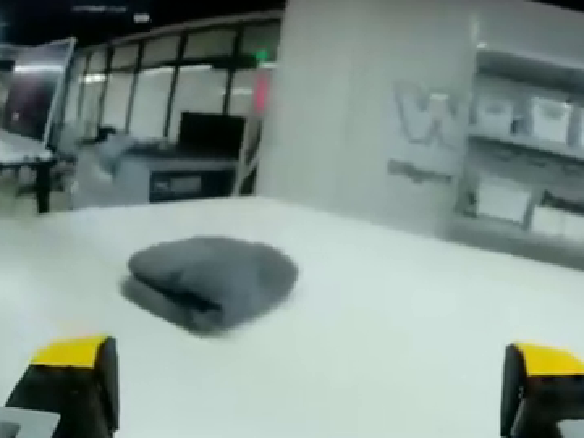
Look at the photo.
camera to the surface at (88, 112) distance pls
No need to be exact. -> I'd estimate 5.4 m.
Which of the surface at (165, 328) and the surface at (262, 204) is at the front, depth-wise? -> I'd say the surface at (165, 328).
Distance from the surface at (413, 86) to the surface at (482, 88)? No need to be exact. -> 0.6 m or so.
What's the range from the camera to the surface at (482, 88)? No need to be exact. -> Estimated at 2.2 m.
